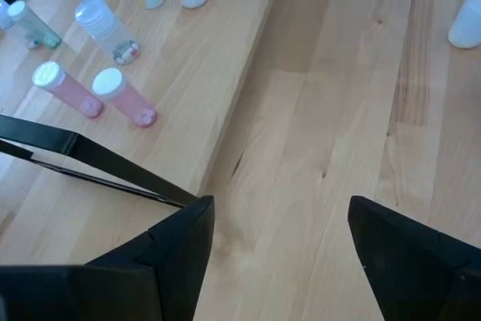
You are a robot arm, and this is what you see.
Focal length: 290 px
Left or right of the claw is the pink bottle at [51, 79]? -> left
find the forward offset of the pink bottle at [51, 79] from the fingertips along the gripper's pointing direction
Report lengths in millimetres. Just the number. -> 162
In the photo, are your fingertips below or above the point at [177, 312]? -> above
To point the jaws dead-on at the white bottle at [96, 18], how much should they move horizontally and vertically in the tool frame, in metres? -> left by 0.16 / up by 0.09
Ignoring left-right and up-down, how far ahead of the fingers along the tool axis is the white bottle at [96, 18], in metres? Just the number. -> 0.21
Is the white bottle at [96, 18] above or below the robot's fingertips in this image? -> above
